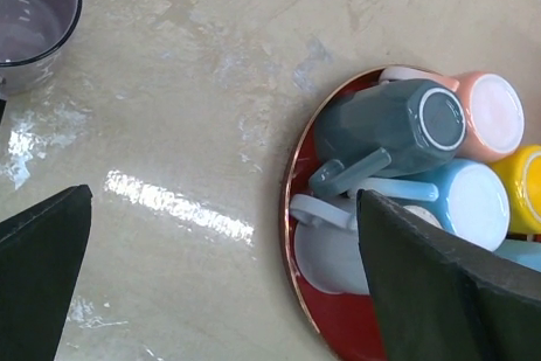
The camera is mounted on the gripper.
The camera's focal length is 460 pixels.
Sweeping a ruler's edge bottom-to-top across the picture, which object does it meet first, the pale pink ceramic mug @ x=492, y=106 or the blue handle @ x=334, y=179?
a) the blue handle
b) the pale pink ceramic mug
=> a
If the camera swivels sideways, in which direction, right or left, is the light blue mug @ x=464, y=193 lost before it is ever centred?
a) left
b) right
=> a
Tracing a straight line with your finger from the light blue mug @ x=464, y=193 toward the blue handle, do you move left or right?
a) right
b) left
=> b
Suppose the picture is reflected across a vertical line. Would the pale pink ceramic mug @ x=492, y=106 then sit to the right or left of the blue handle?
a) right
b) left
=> b
